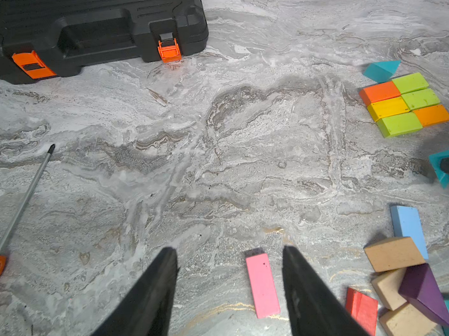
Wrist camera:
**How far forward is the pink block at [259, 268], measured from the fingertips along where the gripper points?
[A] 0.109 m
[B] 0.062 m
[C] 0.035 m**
A

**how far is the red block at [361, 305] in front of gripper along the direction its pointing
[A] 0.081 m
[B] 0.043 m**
A

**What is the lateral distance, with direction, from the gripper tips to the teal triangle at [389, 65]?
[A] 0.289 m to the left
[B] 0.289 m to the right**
B

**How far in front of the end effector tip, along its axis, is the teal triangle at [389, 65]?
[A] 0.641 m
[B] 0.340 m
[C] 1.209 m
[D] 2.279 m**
B

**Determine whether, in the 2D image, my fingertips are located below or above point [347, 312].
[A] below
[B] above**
B

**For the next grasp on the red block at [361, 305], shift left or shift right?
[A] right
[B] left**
A

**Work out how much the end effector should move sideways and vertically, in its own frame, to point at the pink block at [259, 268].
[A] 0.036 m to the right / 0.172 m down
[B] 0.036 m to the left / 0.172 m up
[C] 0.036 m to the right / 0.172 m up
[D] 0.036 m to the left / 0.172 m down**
A

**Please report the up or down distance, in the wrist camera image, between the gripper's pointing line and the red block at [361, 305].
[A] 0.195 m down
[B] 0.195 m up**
A

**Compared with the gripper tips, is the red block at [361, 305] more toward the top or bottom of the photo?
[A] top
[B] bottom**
B

